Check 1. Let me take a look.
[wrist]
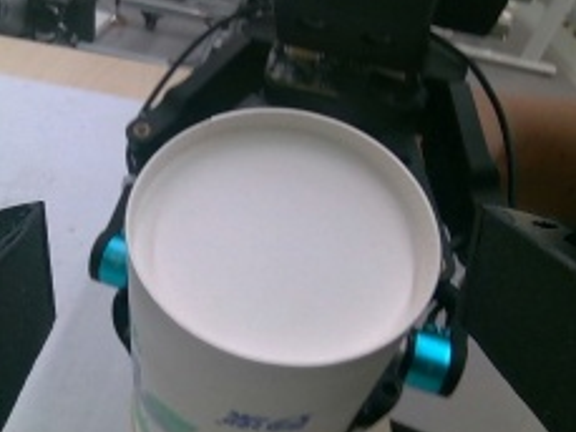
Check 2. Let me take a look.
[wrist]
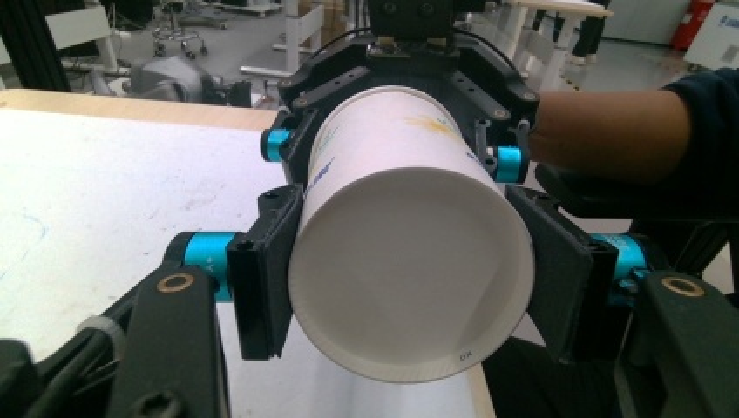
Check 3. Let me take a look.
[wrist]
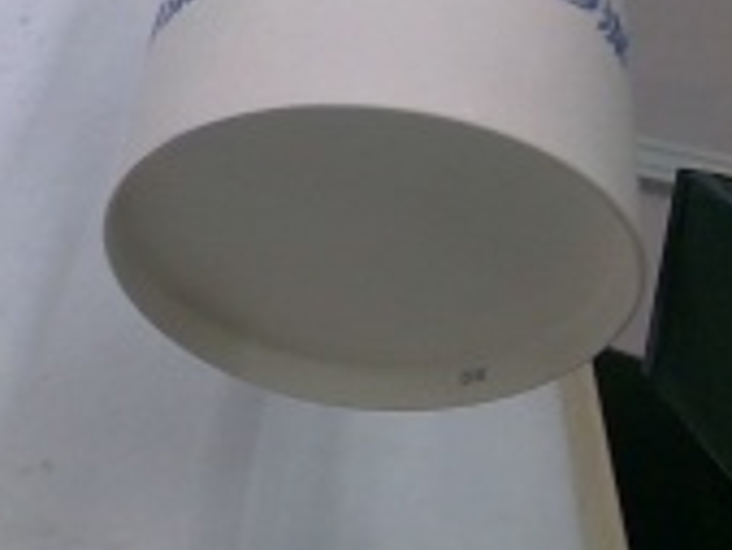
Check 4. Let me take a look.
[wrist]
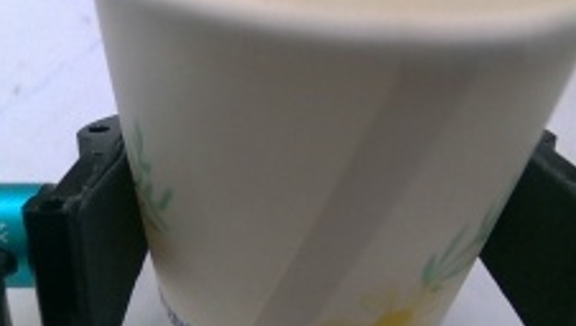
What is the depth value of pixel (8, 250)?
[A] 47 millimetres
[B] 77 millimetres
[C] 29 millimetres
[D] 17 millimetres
B
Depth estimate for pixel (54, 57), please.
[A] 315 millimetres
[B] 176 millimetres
B
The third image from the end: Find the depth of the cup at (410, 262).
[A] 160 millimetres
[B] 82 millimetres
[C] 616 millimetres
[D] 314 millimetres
B
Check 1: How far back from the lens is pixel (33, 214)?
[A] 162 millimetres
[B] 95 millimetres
B
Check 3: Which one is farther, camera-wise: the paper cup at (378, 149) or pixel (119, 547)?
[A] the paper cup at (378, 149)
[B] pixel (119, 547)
B
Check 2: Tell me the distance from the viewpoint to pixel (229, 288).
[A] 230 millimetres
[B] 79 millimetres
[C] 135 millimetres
B
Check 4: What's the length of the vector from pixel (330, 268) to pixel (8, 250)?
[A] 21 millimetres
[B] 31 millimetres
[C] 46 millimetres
C
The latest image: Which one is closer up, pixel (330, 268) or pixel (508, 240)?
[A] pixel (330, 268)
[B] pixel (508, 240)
A
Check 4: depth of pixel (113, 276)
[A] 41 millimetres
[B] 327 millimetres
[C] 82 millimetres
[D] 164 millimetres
C
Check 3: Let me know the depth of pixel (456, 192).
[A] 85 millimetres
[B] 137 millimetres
A
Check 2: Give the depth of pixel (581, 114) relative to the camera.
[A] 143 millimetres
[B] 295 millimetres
B
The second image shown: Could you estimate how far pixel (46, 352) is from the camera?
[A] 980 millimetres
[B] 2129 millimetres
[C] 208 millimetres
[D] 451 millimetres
C
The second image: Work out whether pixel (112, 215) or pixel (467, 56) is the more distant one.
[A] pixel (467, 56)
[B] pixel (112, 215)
B
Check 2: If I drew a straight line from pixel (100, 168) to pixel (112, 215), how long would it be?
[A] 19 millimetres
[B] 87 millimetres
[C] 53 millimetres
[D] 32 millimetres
B
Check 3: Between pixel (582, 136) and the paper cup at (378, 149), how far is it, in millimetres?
18 millimetres.
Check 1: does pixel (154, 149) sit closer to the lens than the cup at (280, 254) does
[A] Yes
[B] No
B
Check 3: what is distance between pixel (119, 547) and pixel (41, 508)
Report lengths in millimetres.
19 millimetres.
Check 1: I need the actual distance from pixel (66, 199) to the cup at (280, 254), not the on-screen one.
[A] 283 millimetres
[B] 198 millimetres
A
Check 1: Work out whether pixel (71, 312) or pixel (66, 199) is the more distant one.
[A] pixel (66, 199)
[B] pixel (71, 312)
A
